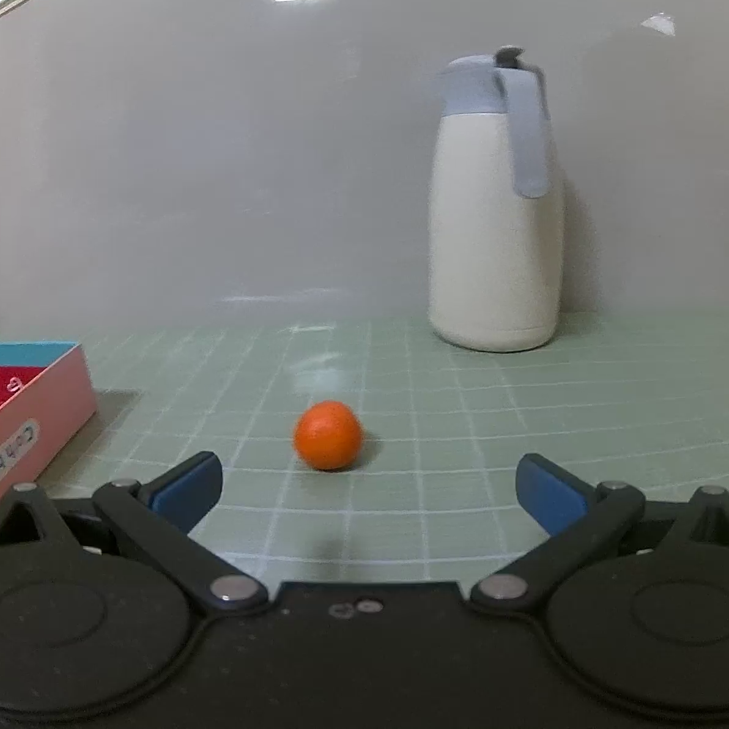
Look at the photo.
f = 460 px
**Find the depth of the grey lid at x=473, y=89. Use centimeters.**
32.4 centimeters

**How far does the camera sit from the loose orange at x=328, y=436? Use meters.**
0.237 meters

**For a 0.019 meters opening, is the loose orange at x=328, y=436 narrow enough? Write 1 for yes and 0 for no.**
0

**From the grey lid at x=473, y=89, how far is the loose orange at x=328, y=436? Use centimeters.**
29.5 centimeters

